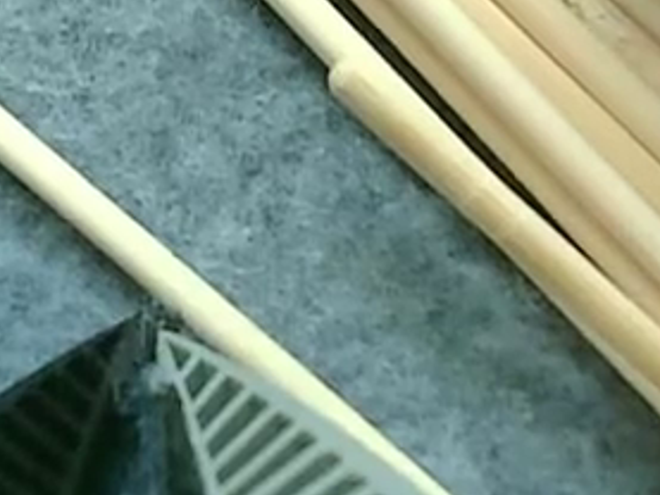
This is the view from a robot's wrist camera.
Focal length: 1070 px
Q1. How far is the spot at column 480, row 139 to the spot at column 368, row 303 in millimeters? A rough figure will do. Reply in plain English.
A1. Measured in 3D, the distance from the spot at column 480, row 139 to the spot at column 368, row 303 is 25 mm.

Q2. Find the depth of the spot at column 620, row 122. I need it in millimeters. A rough figure will do. Reply in plain English.
A2. Along the camera's viewing axis, the spot at column 620, row 122 is 136 mm out.

Q3. How far off is the spot at column 368, row 243 from whoever took this picture in millimeters? A rough figure will do. Reply in plain English.
A3. The camera sees the spot at column 368, row 243 at a depth of 137 mm.

Q4. Depth to the spot at column 625, row 203, please. I need it in millimeters. A rough figure will do. Reply in plain English.
A4. The distance from the camera to the spot at column 625, row 203 is 134 mm.

Q5. Is the spot at column 296, row 201 out past 110 mm from the camera?
A5. Yep.

Q6. Find the distance between the spot at column 518, row 182 and the camera. I need it in millimeters. A rough figure will do. Reply in plain English.
A6. The spot at column 518, row 182 has a depth from the camera of 138 mm.

Q7. What distance separates the spot at column 625, row 203 from the spot at column 518, row 182 in millimeters? A rough figure will do. Reply in plain English.
A7. The segment joining the spot at column 625, row 203 and the spot at column 518, row 182 has a length of 13 mm.

Q8. Is the spot at column 368, row 303 less than 100 mm out from the lens?
A8. Nope.

